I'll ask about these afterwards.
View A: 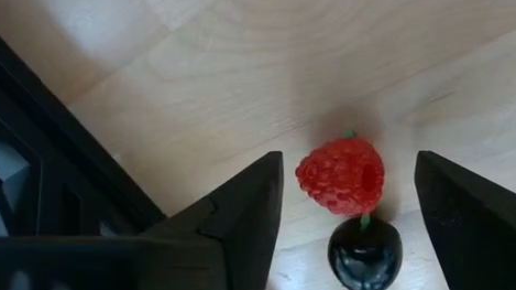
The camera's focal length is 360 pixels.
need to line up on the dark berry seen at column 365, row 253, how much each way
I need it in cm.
0.9 cm right and 3.1 cm down

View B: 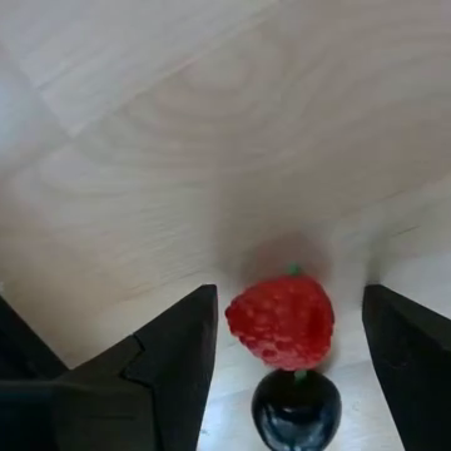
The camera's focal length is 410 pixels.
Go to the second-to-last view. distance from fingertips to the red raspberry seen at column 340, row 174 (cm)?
approximately 0.7 cm

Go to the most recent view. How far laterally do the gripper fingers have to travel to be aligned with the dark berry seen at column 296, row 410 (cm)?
0.5 cm right

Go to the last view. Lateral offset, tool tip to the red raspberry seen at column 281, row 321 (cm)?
0.1 cm left

